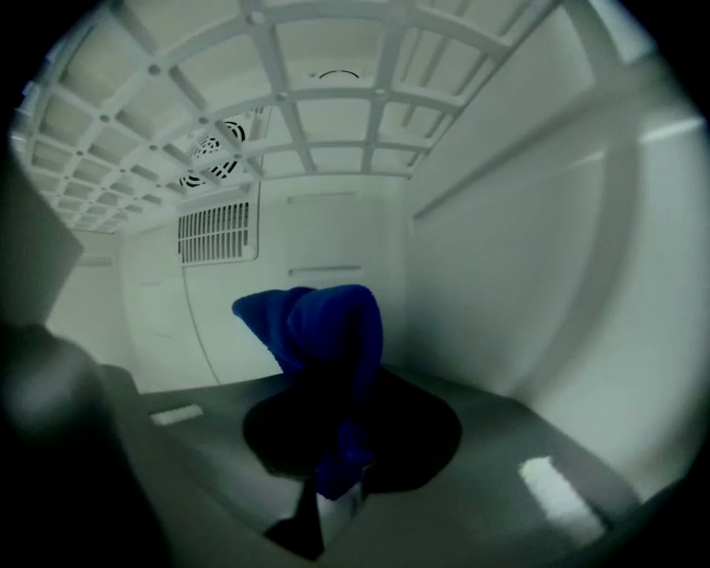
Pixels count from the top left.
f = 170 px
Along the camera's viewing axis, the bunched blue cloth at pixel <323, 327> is 0.080 meters out.
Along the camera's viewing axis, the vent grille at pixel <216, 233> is 0.122 meters out.
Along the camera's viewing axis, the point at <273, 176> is 0.095 meters out.
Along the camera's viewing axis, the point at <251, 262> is 0.127 meters out.
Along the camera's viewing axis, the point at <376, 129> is 0.062 meters out.
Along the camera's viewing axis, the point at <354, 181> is 0.125 meters out.
